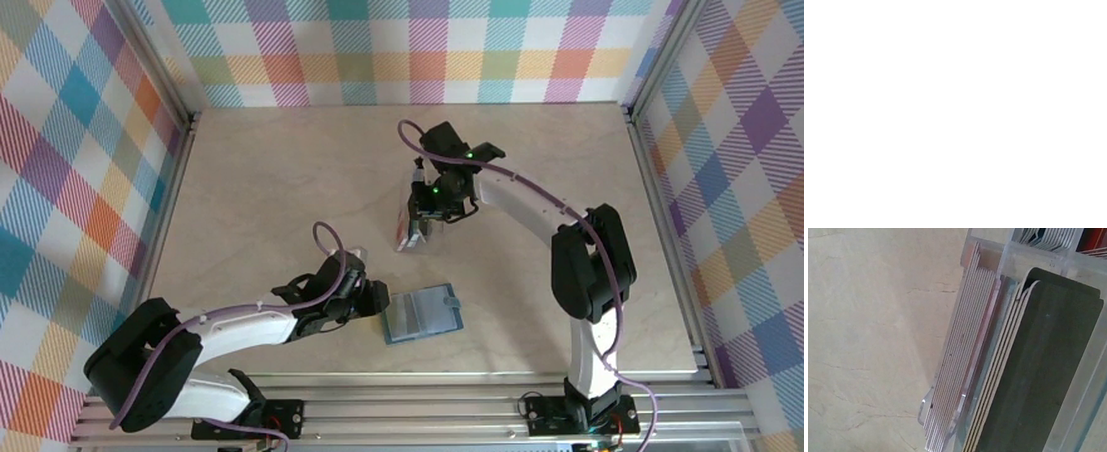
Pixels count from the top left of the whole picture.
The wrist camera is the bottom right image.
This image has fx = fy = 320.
**Question:** If I'm looking through this camera, how far away is the yellow-black card at (977, 423)?
**Answer:** 3.4 in

**Question:** Tell me the distance from the viewpoint to point (843, 355).
**Answer:** 8.9 in

**Question:** Estimate the distance between the camera and point (1056, 327).
**Answer:** 3.6 in

**Question:** Please estimate how far the yellow-black card at (977, 423) lies from point (1059, 356).
**Answer:** 1.3 in

**Question:** What's the distance from my viewpoint to point (833, 268)?
**Answer:** 8.6 in

